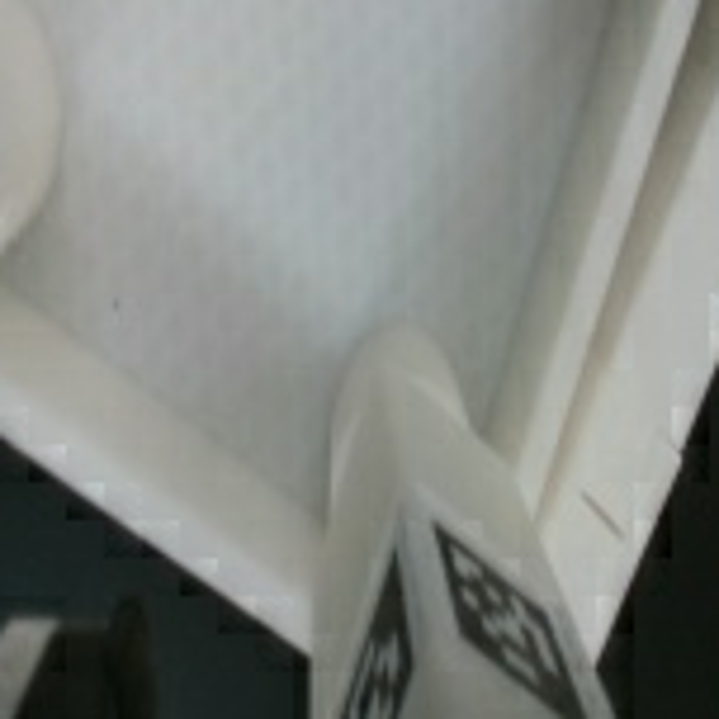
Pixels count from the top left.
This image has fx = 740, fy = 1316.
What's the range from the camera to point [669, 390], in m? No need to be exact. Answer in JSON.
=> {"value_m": 0.16}
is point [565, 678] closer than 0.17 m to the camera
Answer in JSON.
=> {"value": true}
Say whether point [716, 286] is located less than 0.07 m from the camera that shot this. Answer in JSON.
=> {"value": false}
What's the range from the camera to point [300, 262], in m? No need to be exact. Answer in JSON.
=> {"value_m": 0.18}
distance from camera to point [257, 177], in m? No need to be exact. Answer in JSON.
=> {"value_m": 0.17}
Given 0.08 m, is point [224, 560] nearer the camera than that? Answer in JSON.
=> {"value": false}
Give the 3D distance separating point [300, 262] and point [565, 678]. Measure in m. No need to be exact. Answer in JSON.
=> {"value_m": 0.09}
